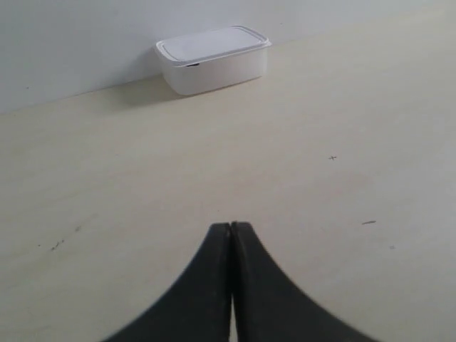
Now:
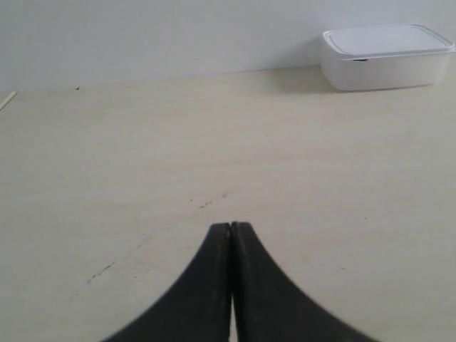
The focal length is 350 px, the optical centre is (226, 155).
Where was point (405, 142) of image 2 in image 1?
[245, 132]
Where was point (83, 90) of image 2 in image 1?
out of view
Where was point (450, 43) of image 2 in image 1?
[265, 38]
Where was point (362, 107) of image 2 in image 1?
[205, 108]
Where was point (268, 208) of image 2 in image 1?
[127, 228]
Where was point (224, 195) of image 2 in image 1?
[77, 229]
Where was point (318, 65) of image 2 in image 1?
[161, 74]
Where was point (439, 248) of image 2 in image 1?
[283, 218]
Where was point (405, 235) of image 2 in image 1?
[254, 216]
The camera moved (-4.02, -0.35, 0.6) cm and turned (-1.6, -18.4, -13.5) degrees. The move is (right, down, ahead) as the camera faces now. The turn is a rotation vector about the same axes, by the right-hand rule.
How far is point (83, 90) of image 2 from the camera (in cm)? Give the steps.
In image 1: out of view, so can't triangulate
Depth ≈ 64.0 cm
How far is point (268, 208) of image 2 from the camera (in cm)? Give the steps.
In image 1: (127, 228)
Lens distortion: small
Without the rotation = (127, 228) rotated by (1.6, 18.4, 13.5) degrees = (229, 204)
Shift in x = 229 - 268 = -39 px
Pixels from centre = 229 - 226 = 3 px
Depth = (focal length · move right - pixels from centre · move ahead) / shift = (350 · (-4.02) - 3 · 0.6) / (-39) = (-1407 - 1.8) / (-39) = -1408.8 / (-39) = 36.1 cm
